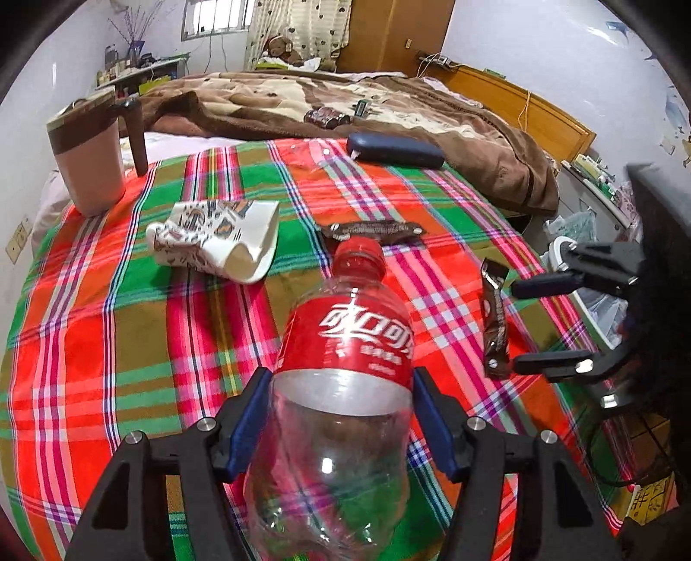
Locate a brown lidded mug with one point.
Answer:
(87, 160)

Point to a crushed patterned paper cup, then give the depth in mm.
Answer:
(216, 242), 122 mm

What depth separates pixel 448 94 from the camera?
1170 mm

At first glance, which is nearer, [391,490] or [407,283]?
[391,490]

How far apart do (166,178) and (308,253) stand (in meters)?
0.207

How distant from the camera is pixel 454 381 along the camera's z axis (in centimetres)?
14.6

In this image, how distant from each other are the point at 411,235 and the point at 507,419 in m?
0.159

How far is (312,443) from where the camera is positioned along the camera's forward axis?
0.079 metres

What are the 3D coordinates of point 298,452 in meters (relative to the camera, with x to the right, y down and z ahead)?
(-0.015, 0.050, 0.078)

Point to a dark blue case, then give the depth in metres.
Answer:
(395, 149), 0.301 metres

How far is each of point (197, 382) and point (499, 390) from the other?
183mm

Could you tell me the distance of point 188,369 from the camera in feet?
0.403

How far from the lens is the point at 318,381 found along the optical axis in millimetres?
89

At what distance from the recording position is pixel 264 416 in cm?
9.1

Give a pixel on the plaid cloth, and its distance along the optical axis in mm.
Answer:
[130,345], 120 mm

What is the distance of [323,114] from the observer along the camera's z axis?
56.9cm

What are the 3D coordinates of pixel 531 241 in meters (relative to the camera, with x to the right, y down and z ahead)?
(0.869, -0.280, 0.973)

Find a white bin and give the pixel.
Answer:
(596, 302)

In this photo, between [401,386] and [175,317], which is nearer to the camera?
[401,386]

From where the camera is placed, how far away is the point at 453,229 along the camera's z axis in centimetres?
23.9

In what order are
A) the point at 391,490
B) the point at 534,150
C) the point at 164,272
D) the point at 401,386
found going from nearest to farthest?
1. the point at 391,490
2. the point at 401,386
3. the point at 164,272
4. the point at 534,150

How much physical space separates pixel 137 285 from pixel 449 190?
0.339 m

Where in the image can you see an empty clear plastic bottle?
(346,337)
